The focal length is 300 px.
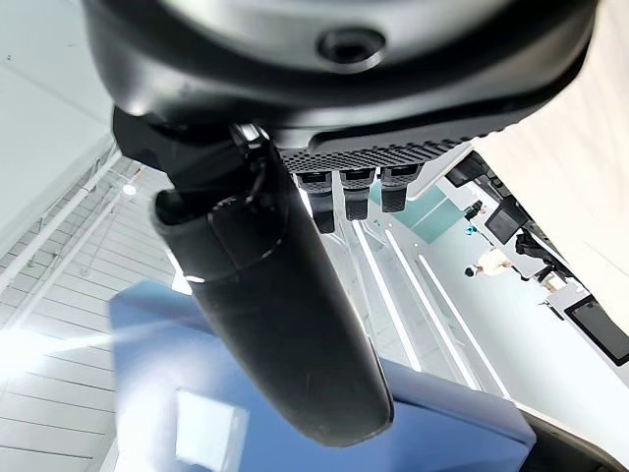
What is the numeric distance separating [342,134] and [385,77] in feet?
0.063

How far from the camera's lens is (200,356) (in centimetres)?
14.9

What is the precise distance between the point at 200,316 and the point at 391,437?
5.05 inches

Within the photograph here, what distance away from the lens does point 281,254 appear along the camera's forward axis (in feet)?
0.198

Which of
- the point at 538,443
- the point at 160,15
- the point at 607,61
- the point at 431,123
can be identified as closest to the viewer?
the point at 160,15

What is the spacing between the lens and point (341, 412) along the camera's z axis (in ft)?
0.283

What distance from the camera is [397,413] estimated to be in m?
0.163

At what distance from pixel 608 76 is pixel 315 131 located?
172mm

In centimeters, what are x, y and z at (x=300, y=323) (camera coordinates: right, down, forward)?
(-0.3, 1.8, 6.8)

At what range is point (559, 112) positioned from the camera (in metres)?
0.207

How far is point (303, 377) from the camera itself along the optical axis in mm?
76

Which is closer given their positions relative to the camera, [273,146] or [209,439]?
[273,146]

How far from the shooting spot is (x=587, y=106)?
173 millimetres

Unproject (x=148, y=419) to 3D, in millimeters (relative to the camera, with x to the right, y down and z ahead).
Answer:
(-100, 107, 183)

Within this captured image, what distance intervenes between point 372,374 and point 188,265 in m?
0.062

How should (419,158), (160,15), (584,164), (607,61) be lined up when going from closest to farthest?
(160,15), (419,158), (607,61), (584,164)

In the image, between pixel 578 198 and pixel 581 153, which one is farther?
pixel 578 198

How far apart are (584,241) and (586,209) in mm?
168

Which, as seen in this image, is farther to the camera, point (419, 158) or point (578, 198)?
point (578, 198)

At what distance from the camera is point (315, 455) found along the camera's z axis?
0.553 feet

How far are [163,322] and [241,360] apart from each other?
8.5 centimetres

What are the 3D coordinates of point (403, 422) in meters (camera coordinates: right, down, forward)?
(0.052, 0.099, 0.166)

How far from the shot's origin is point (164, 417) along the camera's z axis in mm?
178
